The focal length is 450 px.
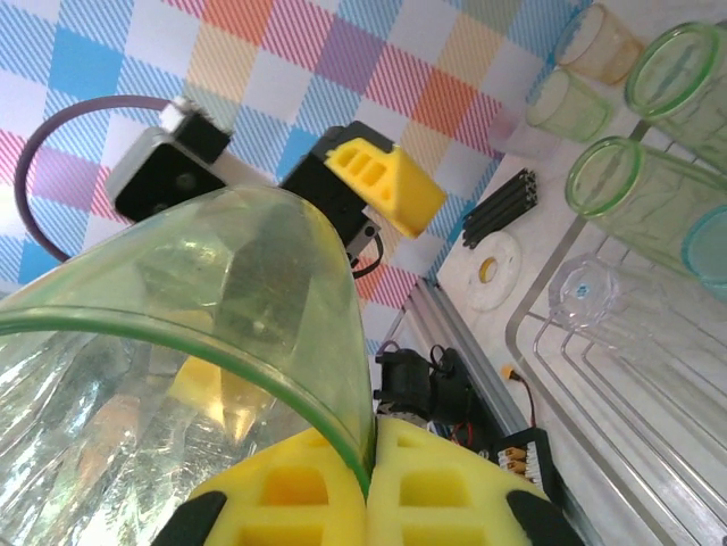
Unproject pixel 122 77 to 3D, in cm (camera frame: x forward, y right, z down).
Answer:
(65.5, -34.9, -29.1)

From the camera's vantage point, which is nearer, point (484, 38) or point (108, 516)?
point (108, 516)

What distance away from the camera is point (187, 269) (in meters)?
0.08

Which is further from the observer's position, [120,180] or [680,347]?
[680,347]

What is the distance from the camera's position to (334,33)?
671mm

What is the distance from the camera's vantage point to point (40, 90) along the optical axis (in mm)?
646

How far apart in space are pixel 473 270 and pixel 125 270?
682 millimetres

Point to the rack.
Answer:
[534,354]

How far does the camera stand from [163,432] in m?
0.11

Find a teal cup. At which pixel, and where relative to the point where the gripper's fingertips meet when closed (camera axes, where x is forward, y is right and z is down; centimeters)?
(710, 251), offset (18.1, 21.7, -4.9)

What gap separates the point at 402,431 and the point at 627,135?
567mm

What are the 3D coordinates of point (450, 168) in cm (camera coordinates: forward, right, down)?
(80.1, 16.6, -19.0)

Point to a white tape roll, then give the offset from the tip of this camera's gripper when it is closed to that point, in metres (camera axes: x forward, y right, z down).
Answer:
(491, 272), offset (0.577, 0.198, -0.038)

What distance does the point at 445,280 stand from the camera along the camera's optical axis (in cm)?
80.5

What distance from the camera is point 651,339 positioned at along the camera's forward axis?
41.4 centimetres

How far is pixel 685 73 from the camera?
0.921 feet

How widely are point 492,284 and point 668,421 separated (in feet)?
1.00

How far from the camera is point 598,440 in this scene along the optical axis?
436 mm

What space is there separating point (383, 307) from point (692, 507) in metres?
0.62

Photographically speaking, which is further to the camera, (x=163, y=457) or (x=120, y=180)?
(x=120, y=180)
